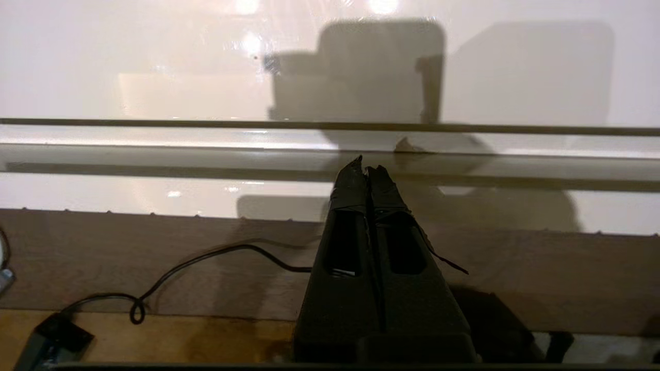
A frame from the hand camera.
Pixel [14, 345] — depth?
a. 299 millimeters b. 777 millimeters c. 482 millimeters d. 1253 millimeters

b. 777 millimeters

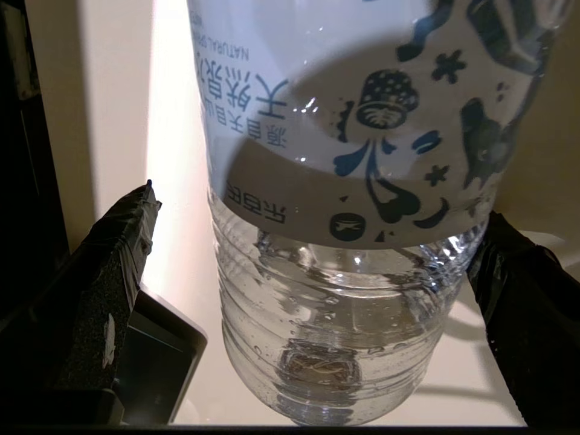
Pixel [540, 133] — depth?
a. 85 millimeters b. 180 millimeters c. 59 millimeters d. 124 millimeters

d. 124 millimeters

